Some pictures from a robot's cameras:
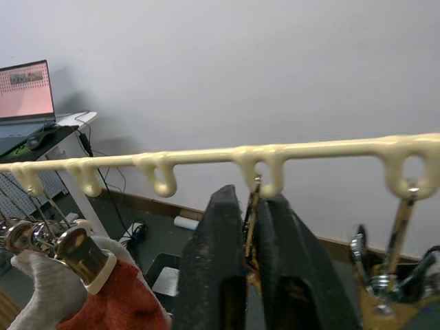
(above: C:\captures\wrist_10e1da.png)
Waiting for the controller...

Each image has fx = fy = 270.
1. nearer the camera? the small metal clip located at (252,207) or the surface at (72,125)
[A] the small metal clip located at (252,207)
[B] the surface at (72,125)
A
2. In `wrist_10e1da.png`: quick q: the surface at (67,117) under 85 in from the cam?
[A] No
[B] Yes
B
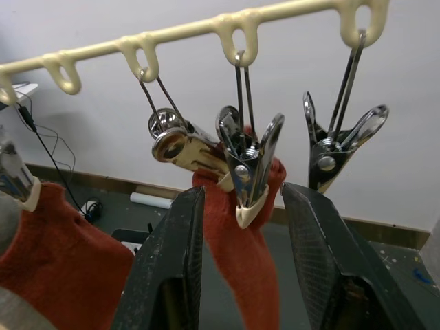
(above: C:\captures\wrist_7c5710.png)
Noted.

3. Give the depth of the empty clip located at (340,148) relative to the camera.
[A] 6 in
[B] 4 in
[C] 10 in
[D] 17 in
A
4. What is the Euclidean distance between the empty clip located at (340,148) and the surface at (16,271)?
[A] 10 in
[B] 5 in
A
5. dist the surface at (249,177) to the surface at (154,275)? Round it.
4 in
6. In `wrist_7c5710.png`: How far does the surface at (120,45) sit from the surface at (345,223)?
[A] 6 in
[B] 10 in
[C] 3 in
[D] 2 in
A
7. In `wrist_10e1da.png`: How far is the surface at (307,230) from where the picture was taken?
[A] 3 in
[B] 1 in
A
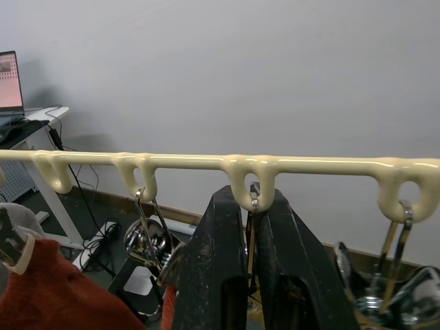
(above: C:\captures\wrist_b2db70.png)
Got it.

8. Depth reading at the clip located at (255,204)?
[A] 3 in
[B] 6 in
A
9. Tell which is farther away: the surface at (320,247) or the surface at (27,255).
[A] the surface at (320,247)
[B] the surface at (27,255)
B
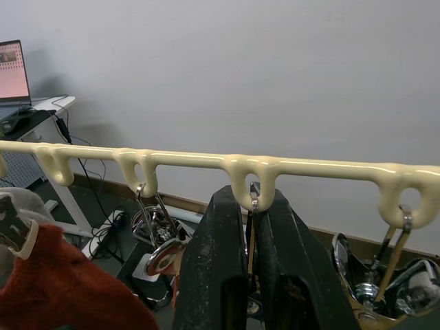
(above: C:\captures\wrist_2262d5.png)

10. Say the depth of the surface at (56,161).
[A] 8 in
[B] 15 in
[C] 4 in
C
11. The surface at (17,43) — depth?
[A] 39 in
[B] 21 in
A
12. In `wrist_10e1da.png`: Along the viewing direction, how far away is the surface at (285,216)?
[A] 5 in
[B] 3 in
B
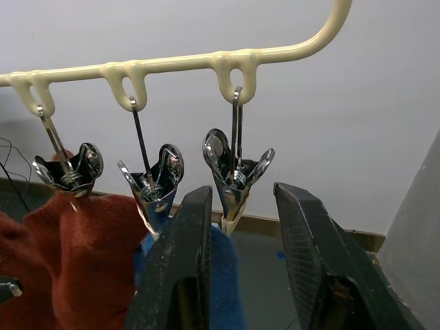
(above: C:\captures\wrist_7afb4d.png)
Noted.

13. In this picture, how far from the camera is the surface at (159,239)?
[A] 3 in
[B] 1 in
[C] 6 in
A
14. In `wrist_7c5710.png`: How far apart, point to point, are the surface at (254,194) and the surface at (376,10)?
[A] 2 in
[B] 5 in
B
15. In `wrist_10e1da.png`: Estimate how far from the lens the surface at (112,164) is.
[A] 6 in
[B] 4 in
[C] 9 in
B
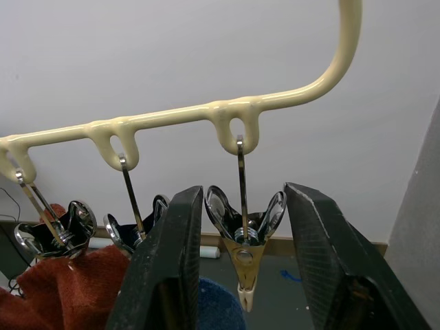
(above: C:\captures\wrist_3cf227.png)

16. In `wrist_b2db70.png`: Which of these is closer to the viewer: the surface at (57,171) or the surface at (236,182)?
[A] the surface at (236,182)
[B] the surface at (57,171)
A
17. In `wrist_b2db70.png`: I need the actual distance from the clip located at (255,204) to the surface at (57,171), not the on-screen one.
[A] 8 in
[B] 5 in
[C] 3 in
C
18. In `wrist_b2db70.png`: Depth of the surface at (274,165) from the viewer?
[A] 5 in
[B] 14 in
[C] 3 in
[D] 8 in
C
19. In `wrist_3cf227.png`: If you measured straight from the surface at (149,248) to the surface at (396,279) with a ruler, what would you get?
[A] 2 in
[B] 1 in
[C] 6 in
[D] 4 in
A
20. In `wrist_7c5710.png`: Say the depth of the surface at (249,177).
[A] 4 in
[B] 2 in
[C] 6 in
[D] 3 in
C
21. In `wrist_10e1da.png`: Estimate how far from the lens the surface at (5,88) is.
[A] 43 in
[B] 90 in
A
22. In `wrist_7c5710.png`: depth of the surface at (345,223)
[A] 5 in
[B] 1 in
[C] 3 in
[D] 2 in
C
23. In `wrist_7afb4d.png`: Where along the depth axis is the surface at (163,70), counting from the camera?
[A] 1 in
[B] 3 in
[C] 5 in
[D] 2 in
C
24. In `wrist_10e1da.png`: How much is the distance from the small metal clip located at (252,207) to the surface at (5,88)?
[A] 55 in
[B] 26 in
A
